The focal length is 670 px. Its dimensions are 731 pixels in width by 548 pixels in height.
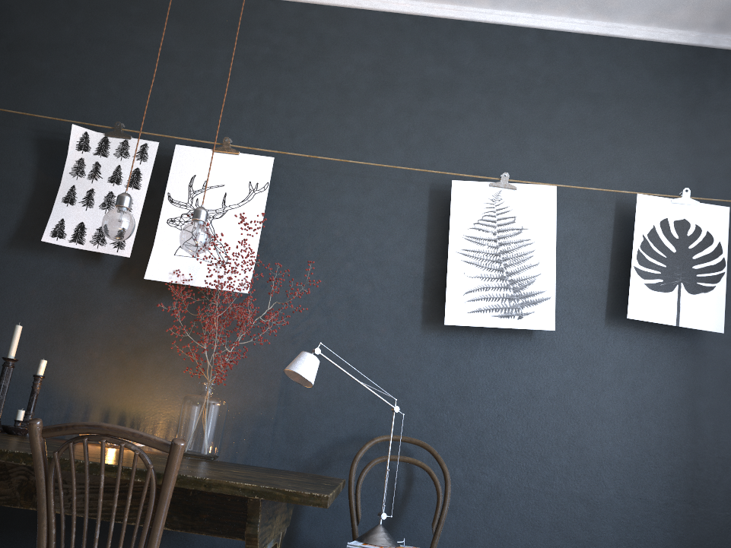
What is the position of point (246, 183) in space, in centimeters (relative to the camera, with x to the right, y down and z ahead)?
(-53, -40, 302)

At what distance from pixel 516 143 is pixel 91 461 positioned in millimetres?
2329

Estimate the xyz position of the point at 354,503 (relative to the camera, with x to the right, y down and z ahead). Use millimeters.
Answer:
(-41, 874, 2551)

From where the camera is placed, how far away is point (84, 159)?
3053mm

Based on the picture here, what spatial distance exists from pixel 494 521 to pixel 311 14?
8.22 feet

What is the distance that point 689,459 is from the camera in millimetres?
2790

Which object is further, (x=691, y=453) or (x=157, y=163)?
(x=157, y=163)

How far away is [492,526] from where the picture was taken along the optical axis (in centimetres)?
273

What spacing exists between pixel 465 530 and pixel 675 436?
96 centimetres

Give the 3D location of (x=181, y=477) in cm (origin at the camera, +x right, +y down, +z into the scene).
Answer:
(-44, 48, 159)

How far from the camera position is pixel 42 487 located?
139cm

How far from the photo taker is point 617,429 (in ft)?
9.27

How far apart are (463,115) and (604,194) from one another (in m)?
0.75

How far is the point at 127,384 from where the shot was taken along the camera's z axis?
2888mm

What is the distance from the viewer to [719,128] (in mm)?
3178

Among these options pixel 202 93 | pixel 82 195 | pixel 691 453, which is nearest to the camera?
pixel 691 453

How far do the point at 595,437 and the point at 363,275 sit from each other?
1200 mm

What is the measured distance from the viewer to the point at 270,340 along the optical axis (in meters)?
2.93

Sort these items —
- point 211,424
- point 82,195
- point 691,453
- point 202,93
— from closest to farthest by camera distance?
1. point 211,424
2. point 691,453
3. point 82,195
4. point 202,93

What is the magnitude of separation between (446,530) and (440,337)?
2.60ft

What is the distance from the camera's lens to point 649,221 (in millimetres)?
2947

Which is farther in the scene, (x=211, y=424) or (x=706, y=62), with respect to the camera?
(x=706, y=62)
